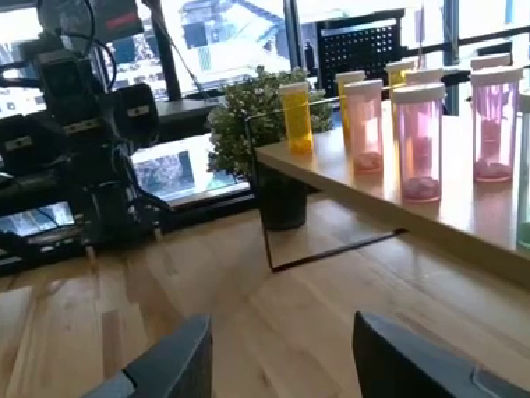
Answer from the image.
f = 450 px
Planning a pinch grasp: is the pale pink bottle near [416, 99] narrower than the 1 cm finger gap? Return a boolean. false
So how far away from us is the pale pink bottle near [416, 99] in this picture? about 23.7 cm
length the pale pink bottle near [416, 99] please about 6.4 cm
